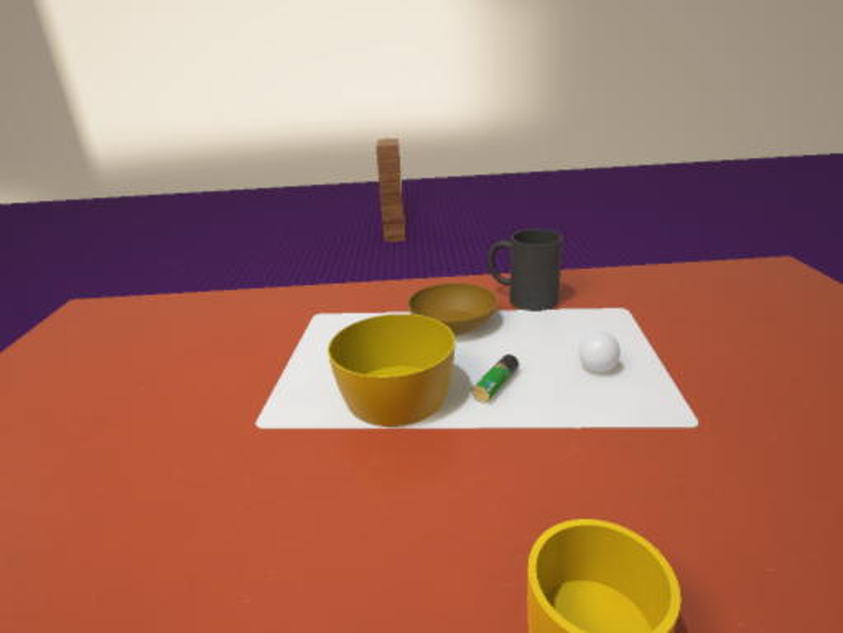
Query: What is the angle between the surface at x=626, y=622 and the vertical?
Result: 90 degrees
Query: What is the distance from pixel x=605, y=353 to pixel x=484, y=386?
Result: 135 millimeters
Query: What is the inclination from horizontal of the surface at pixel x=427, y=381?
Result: 84 degrees
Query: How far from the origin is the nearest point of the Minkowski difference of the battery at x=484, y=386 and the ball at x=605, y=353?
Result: 65 millimeters
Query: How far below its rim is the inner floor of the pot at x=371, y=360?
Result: 61 millimeters
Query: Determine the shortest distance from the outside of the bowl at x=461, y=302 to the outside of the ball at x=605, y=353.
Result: 117 millimeters
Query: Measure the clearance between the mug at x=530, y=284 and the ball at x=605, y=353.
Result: 129 millimeters
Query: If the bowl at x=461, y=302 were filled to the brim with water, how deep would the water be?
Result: 31 millimeters
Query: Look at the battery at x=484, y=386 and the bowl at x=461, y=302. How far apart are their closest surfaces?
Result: 69 millimeters
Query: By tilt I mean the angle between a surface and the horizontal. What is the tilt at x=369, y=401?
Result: 80 degrees
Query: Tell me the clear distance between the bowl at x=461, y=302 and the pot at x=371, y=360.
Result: 53 millimeters
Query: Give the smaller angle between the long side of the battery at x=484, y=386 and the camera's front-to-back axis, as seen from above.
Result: 36 degrees
